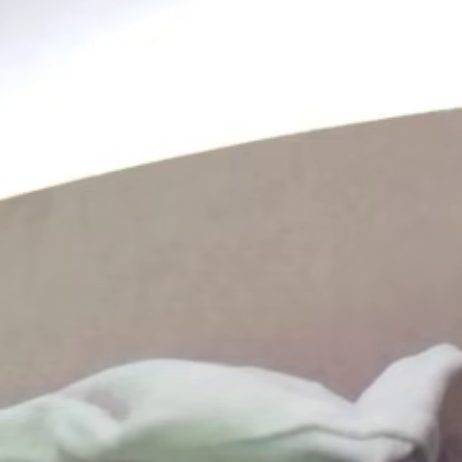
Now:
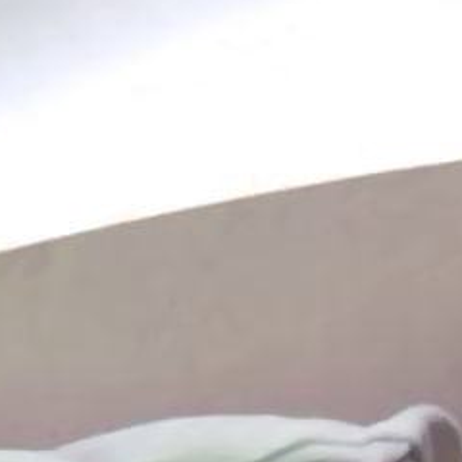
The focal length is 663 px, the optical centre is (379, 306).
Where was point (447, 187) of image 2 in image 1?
[461, 133]
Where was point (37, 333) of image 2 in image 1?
[35, 282]
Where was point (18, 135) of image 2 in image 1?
[20, 85]
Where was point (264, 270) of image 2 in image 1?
[272, 214]
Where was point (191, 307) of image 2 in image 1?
[195, 252]
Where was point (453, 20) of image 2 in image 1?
out of view
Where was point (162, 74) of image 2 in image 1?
[169, 21]
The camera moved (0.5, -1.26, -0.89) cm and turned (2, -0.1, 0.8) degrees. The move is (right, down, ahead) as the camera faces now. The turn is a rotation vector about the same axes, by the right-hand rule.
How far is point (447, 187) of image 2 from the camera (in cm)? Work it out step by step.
Match in image 1: (461, 133)
Lens distortion: too large to triangulate
Estimated depth ≈ 28.1 cm
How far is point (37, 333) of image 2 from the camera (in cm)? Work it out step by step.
Match in image 1: (35, 282)
Lens distortion: too large to triangulate
Estimated depth ≈ 29.0 cm
